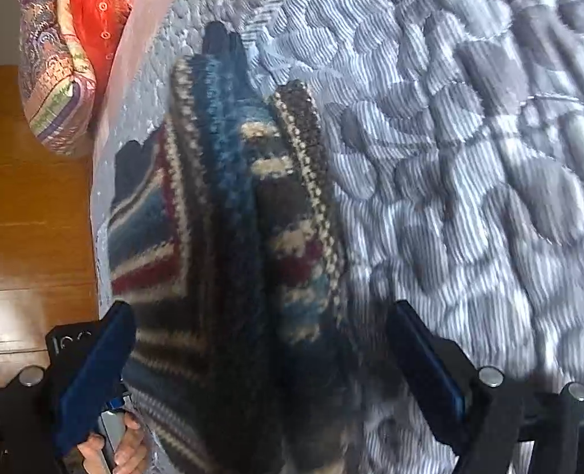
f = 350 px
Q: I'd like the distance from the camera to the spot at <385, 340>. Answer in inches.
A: I'd say 5 inches.
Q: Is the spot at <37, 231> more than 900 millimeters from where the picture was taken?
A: yes
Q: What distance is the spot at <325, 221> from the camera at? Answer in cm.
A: 14 centimeters or so.
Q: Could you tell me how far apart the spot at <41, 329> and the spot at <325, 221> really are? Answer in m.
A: Around 2.18 meters.
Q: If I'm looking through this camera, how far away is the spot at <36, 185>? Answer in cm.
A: About 175 centimeters from the camera.
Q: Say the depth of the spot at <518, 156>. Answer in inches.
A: Roughly 4 inches.
